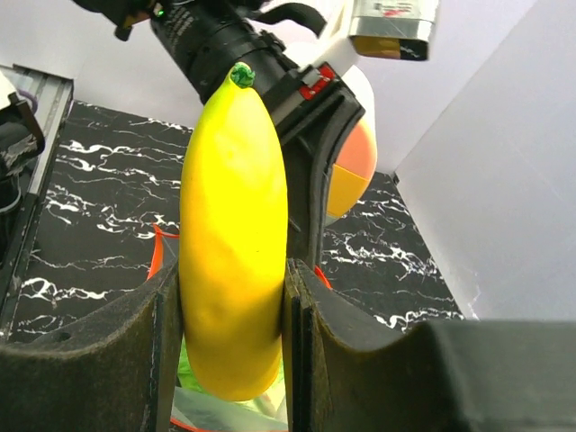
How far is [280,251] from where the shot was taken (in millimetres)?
120

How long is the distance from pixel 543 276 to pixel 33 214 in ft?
2.484

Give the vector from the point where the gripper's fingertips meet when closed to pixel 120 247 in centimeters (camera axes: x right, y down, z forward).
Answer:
(-20.2, 2.4, 35.2)

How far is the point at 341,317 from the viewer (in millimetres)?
87

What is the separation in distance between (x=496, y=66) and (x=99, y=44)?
2.427 feet

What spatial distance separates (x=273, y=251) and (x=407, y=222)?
785 millimetres

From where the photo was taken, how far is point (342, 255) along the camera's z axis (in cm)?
69.1

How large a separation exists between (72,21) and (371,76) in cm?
54.5

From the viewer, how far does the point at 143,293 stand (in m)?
0.100

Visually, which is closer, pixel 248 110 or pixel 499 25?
pixel 248 110

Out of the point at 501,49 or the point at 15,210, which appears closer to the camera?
the point at 15,210

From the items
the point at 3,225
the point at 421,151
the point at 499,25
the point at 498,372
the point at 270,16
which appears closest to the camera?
the point at 498,372

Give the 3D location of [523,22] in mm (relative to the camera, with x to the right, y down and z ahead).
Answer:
(433, -357, 757)

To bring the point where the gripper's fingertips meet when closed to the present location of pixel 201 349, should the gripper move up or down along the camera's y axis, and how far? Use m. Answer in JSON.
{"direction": "down", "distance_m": 0.026}

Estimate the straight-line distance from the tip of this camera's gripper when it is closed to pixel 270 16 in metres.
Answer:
0.174

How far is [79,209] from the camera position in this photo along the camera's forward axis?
0.510 m

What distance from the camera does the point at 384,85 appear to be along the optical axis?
81.0cm

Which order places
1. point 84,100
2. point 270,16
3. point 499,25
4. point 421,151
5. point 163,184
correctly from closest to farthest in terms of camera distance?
point 270,16
point 163,184
point 84,100
point 499,25
point 421,151

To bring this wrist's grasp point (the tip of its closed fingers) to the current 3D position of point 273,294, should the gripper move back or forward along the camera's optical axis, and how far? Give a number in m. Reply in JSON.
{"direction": "back", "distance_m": 0.026}

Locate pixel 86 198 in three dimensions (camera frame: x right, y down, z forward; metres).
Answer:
(-0.283, -0.025, 0.527)

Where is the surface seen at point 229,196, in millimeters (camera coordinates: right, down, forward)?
(-16, -5, 105)

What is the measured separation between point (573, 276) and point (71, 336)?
2.355 ft

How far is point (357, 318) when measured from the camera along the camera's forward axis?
87 mm

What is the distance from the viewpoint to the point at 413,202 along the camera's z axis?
36.12 inches

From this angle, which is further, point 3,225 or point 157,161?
point 157,161

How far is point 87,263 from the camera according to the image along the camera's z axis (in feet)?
1.526
